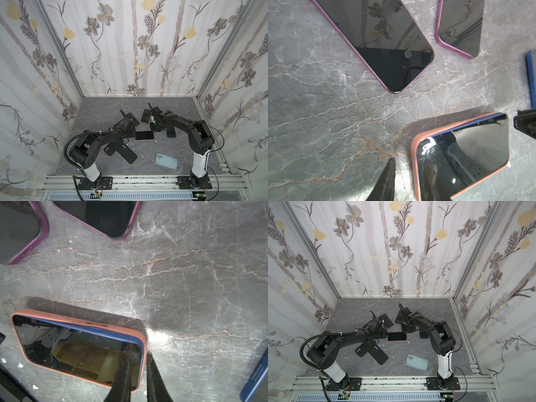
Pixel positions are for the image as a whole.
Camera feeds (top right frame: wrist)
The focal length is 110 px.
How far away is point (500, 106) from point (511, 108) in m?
0.028

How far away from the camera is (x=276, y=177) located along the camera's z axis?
0.090 m

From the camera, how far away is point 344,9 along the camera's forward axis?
101 mm

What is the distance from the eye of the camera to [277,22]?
9.4cm

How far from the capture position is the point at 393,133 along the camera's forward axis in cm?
11.7

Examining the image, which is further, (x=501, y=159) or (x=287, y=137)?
(x=501, y=159)

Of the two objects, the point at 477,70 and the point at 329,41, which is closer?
the point at 329,41

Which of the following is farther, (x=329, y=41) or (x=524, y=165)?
(x=524, y=165)

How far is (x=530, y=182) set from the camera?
18.4 centimetres

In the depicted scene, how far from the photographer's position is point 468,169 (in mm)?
132

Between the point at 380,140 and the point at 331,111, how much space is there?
0.164 feet

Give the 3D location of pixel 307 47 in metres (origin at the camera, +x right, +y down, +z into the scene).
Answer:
(-0.079, -0.042, 0.099)

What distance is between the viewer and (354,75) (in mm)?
109

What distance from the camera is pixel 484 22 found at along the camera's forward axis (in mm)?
169

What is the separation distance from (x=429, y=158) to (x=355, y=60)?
11.7 centimetres

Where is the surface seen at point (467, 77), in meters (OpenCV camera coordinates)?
(0.093, -0.030, 0.152)

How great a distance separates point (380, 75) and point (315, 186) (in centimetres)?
10.1
